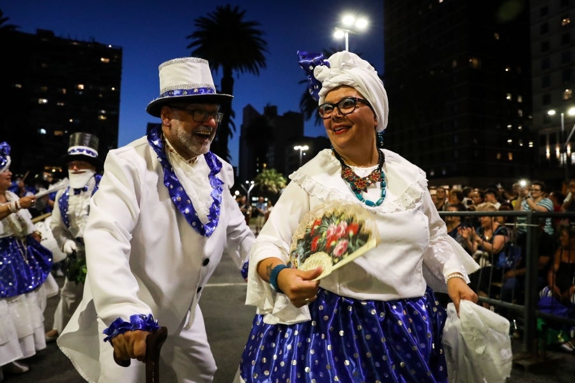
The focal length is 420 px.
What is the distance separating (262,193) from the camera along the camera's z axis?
5269 centimetres

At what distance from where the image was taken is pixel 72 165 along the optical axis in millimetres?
5379

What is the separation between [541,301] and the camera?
15.8 ft

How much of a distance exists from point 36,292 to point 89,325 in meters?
2.95

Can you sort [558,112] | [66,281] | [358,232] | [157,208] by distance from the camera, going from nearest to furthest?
[358,232]
[157,208]
[66,281]
[558,112]

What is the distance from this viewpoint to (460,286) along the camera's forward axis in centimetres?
217

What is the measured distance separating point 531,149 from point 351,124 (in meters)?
84.2

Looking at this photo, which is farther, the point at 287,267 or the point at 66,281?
the point at 66,281

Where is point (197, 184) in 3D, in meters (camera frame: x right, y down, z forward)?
(-0.57, -0.04, 2.63)

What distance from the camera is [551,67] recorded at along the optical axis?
60688 millimetres

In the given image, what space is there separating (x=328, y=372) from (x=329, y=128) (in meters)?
1.24

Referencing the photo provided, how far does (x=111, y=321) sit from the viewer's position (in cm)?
181

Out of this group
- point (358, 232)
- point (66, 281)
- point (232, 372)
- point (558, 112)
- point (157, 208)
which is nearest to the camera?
point (358, 232)

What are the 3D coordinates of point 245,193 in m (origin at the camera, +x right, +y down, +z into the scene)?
(-6.25, 0.33, 62.28)

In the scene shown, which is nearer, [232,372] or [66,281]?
[232,372]

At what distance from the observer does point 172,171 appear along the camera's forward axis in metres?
2.52

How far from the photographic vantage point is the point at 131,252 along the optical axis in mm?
2322

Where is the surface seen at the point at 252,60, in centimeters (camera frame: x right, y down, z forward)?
(-264, -990, 3162)

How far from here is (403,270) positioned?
6.68 ft

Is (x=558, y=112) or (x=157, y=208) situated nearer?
(x=157, y=208)

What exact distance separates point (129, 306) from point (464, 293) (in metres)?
1.63

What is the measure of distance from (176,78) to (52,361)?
383cm

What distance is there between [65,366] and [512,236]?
5.54 meters
